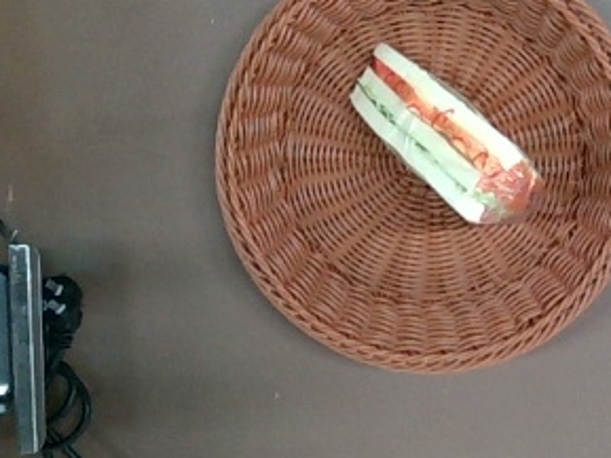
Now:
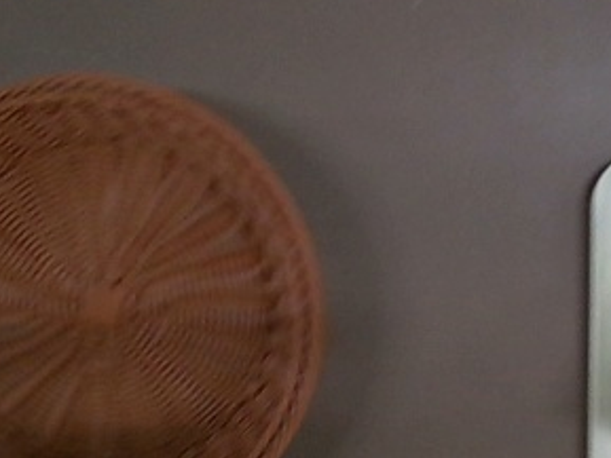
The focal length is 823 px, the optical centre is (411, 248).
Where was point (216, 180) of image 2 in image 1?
[535, 37]
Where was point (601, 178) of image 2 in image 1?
out of view
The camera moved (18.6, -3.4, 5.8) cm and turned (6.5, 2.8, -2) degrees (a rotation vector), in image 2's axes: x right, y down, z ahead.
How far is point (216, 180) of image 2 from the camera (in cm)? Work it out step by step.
In image 1: (535, 37)
Lens distortion: small
Corrected for the turn = (535, 37) rotated by (-6.5, -2.8, 2) degrees = (497, 139)
Shift in x = 497 − 216 = 281 px
Pixels from centre = 497 − 411 = 86 px
Depth = (focal length × move right − pixels from centre × move ahead) ÷ shift = (823 × 18.6 − 86 × 5.8) ÷ 281 = (15307.8 − 498.8) ÷ 281 = 14809 ÷ 281 = 52.7 cm
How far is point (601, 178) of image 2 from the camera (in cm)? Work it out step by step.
In image 1: out of view, so can't triangulate
Estimated depth ≈ 54.3 cm
